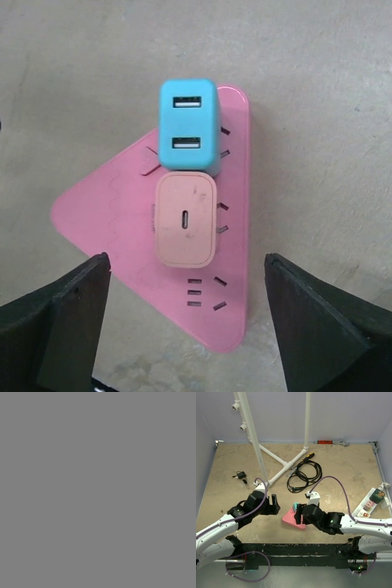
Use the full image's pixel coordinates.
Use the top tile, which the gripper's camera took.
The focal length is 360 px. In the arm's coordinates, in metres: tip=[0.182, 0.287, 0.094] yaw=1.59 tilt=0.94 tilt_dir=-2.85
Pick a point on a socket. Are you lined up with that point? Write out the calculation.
Socket: pixel (109, 221)
Spot straight below the gripper: (192, 262)
Gap right in the image ~ -0.060 m
Gap up in the image ~ 0.018 m
Image right, in the arm's axes = (cos(yaw), sin(yaw)) = (cos(1.59), sin(1.59)) = (-0.019, 1.000)
Image up, in the arm's axes = (-sin(yaw), cos(yaw)) = (-1.000, -0.019)
Move = gap right * image right + gap up * image up = -0.060 * (-0.019, 1.000) + 0.018 * (-1.000, -0.019) = (-0.017, -0.060) m
Goal = tip + move = (0.182, 0.287) + (-0.017, -0.060) = (0.165, 0.227) m
Length of the move = sqrt((-0.017)**2 + (-0.060)**2) = 0.062 m
Lined up (within 0.02 m)? 0.062 >= 0.02, so no
